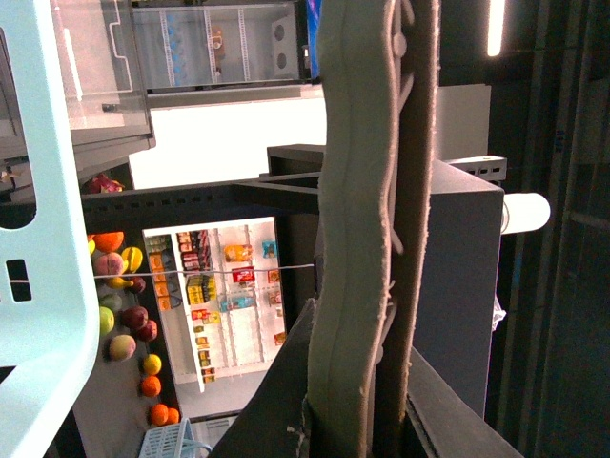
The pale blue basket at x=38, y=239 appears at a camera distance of 8.2 in.
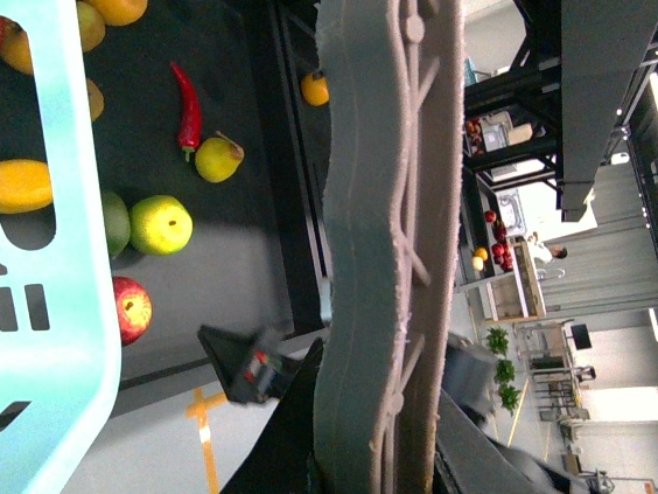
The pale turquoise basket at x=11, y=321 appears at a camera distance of 9.0 in.
